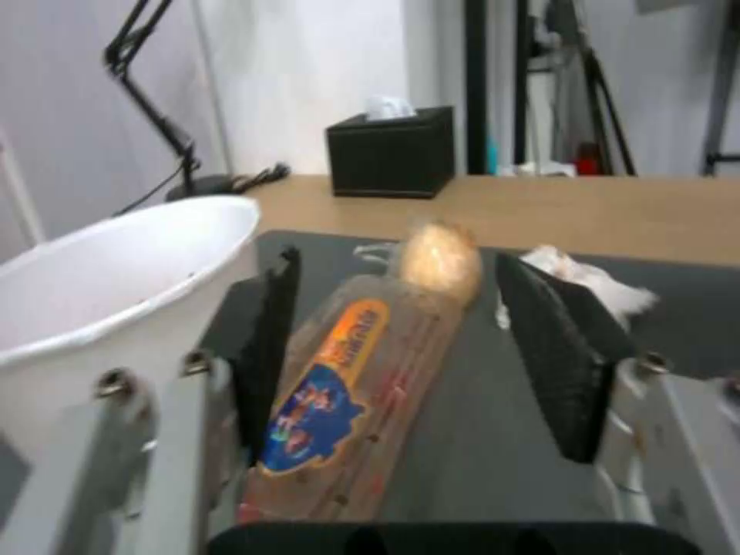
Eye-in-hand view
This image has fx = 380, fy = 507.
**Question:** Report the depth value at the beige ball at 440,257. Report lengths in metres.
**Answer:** Somewhere near 0.333 metres.

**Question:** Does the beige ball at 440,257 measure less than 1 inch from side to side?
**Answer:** no

